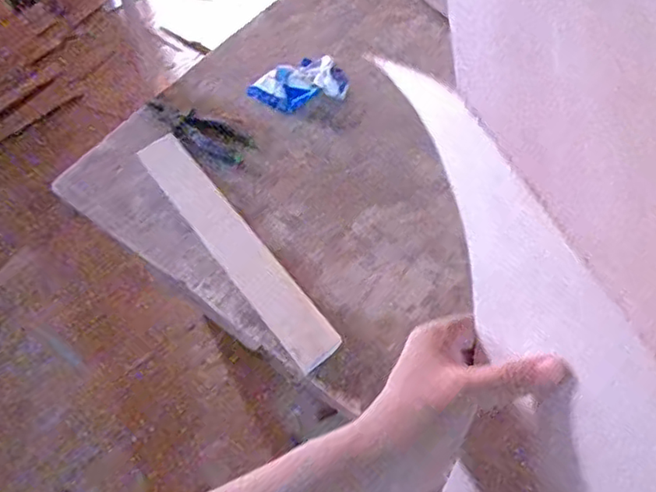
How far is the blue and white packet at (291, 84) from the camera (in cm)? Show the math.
Edges: (251, 97), (344, 72)
True span across the view ≈ 13.9 cm
Apparent span = √((344 − 251)² + (97 − 72)²) = 96 px
Focal length ≈ 590 px
Depth = focal length × true span ÷ apparent span = 590 × 13.9 ÷ 96 = 85.4 cm
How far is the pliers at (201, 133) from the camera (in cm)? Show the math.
Edges: (147, 103), (254, 148)
True span across the view ≈ 16.3 cm
Apparent span = √((254 − 147)² + (148 − 103)²) = 116 px
Depth = focal length × true span ÷ apparent span = 590 × 16.3 ÷ 116 = 82.9 cm
